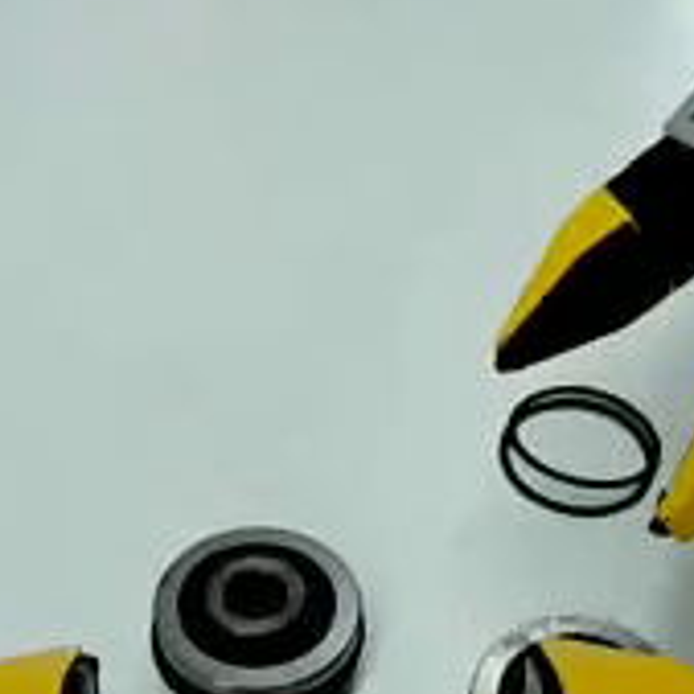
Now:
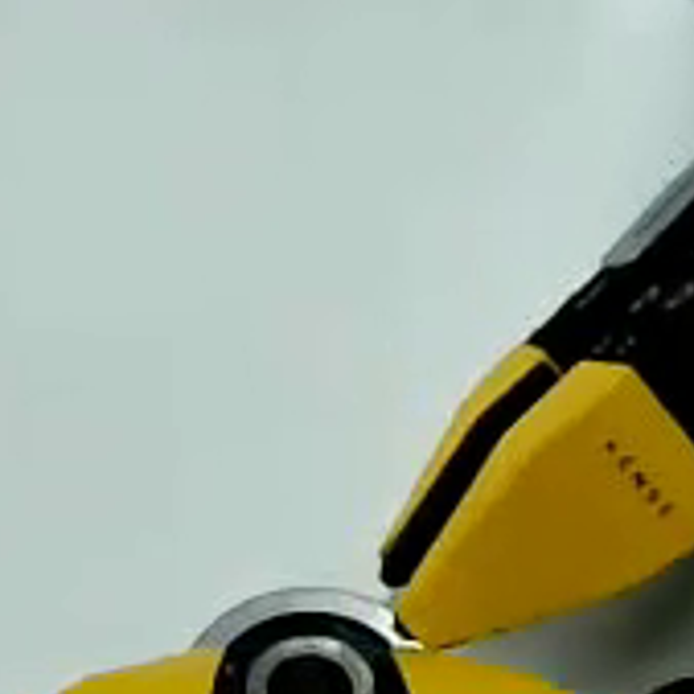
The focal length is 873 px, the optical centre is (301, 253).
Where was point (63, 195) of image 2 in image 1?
[112, 238]
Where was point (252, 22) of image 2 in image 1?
[285, 103]
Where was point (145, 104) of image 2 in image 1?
[186, 168]
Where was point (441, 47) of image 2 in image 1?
[449, 130]
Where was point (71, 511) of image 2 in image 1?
[103, 475]
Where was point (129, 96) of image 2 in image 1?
[173, 161]
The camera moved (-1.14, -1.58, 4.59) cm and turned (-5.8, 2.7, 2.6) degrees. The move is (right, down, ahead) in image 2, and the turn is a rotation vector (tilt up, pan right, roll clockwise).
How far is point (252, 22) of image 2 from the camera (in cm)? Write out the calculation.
Same point in image 1: (285, 103)
Lens distortion: small
Corrected for the turn = (285, 103) rotated by (5.8, -2.7, -2.6) degrees = (234, 12)
Shift in x = 234 - 252 = -18 px
Pixels from centre = 234 - 301 = -67 px
Depth = (focal length · move right - pixels from centre · move ahead) / shift = (873 · (-1.14) - (-67) · 4.59) / (-18) = (-995.22 - (-307.53)) / (-18) = -687.69 / (-18) = 38.2 cm
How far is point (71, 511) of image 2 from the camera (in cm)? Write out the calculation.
Same point in image 1: (103, 475)
Lens distortion: too large to triangulate
Depth ≈ 17.0 cm
